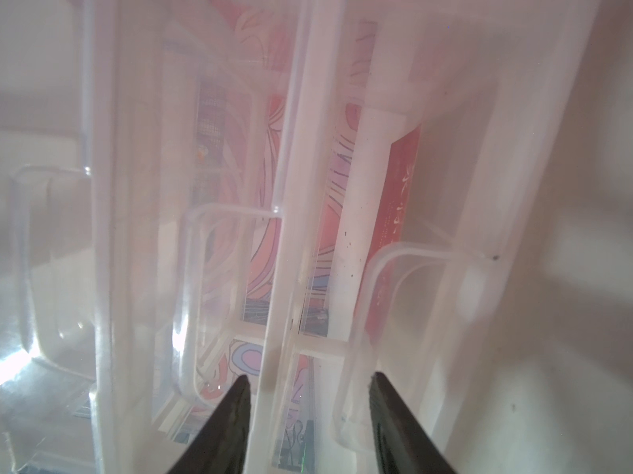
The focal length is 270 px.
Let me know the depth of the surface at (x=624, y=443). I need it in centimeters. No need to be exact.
6 cm from the camera.

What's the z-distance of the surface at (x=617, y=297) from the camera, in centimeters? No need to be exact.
About 7 cm.

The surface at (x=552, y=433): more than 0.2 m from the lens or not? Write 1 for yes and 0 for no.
0

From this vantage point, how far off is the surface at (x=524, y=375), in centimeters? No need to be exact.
It's 9 cm away.

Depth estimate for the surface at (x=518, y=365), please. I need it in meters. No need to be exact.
Approximately 0.09 m.

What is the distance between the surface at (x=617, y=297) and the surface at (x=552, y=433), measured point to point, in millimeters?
roughly 42 mm

